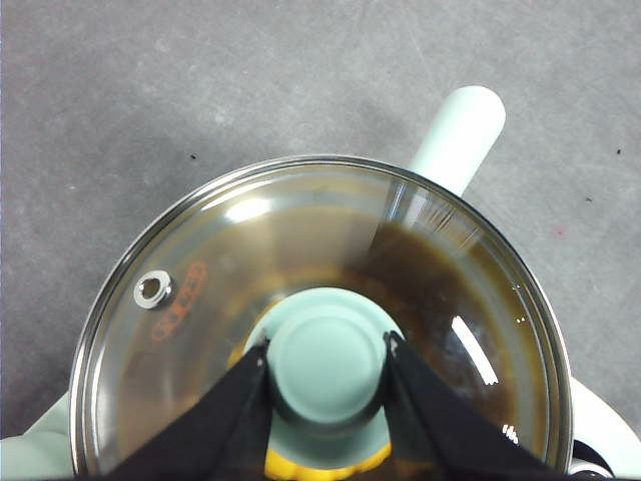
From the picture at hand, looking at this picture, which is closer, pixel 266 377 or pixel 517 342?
pixel 266 377

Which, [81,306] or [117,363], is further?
[81,306]

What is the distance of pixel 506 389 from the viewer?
15.3 cm

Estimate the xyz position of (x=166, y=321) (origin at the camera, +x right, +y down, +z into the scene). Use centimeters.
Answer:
(-5.6, 2.8, 15.7)

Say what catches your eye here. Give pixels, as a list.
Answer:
- glass [301, 252]

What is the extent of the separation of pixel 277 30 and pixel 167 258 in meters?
0.287

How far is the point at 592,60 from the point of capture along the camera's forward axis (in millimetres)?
384

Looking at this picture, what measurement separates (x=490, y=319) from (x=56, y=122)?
34.0cm

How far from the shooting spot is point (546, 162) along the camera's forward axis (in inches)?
13.72

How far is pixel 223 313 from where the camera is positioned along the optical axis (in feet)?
0.526

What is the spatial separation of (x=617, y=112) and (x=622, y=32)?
3.47 inches

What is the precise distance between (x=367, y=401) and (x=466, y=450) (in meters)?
0.036

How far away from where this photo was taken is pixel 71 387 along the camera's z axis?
148 millimetres

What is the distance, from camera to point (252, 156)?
341mm

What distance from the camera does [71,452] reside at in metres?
0.142

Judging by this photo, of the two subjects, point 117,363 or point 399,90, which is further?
point 399,90

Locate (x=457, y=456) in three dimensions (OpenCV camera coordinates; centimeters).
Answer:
(2.0, 3.3, 7.1)

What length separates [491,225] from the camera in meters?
0.171
